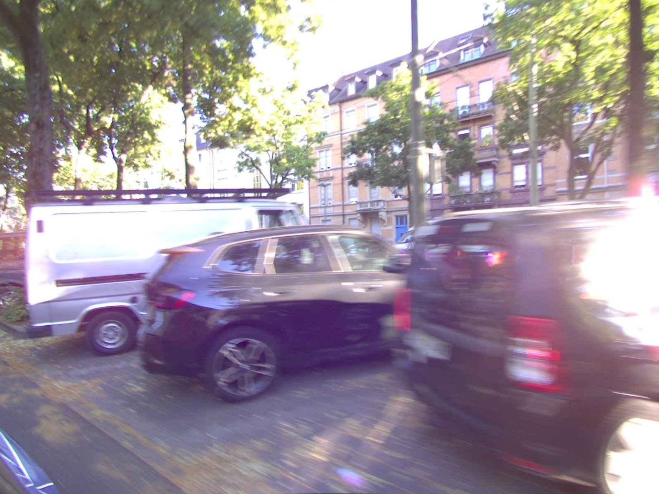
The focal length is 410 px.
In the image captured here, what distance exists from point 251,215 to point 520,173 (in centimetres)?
3037

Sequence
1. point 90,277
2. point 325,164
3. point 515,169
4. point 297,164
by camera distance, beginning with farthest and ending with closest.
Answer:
point 325,164, point 515,169, point 297,164, point 90,277

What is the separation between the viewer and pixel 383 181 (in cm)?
2179

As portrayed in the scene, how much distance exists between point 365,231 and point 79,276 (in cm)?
393

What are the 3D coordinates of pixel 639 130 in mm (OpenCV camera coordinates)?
(4720, -1728, 6150)

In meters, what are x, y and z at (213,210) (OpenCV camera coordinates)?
(-1.75, -0.54, 6.25)

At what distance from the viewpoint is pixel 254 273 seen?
4.01 metres

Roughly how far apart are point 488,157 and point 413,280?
32987 millimetres

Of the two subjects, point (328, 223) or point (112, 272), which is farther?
point (112, 272)

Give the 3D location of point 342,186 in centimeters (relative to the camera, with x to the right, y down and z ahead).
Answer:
(139, -603, 4235)

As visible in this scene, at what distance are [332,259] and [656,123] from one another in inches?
225

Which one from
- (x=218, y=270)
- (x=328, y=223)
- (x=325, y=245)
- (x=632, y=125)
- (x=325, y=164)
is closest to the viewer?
(x=218, y=270)

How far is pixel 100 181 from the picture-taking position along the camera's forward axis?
45656mm

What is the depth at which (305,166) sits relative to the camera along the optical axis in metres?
25.7

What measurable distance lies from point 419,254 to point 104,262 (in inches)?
181

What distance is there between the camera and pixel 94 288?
5.63 meters

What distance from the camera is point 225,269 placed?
3.83m

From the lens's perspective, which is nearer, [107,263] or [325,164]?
[107,263]

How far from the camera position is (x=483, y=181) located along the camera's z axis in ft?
110

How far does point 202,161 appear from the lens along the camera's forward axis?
188ft

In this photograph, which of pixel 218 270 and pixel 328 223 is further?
pixel 328 223

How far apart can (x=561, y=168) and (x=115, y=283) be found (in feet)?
104

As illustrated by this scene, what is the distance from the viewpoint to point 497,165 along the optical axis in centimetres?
3255
